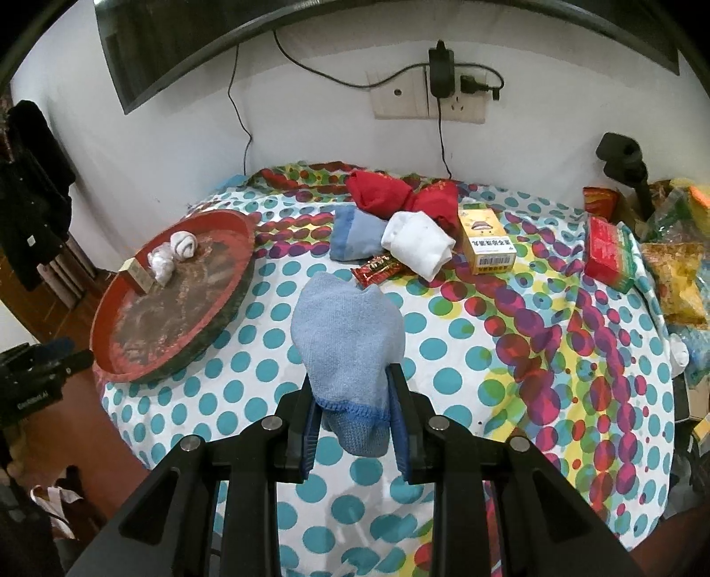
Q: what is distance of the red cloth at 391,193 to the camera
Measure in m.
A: 0.297 meters
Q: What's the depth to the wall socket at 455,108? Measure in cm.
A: 29.8 centimeters
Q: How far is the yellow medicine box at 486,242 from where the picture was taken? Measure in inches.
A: 10.4 inches
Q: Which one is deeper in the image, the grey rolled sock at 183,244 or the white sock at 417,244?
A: the grey rolled sock
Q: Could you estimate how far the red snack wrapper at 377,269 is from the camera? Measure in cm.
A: 28.2 centimeters
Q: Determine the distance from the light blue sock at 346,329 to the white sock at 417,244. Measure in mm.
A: 168 millimeters
